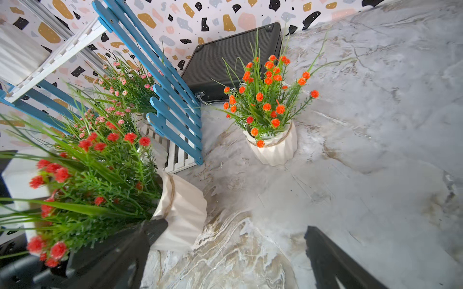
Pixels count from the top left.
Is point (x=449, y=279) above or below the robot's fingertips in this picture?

below

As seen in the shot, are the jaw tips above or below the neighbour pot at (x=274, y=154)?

below

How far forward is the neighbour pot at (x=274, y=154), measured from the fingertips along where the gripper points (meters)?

0.181

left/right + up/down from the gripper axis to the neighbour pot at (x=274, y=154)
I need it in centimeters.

7.7 right, 5.4 down

